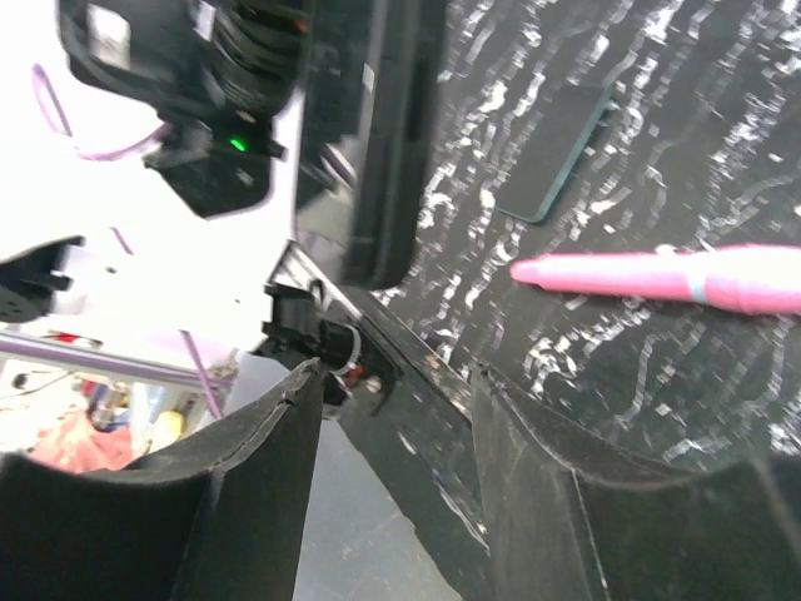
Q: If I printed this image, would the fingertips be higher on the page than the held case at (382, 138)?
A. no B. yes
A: A. no
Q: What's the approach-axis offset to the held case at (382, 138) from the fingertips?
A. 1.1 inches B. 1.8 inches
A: A. 1.1 inches
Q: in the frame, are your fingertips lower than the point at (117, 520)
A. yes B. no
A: B. no
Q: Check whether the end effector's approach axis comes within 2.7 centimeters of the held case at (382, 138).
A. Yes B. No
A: B. No
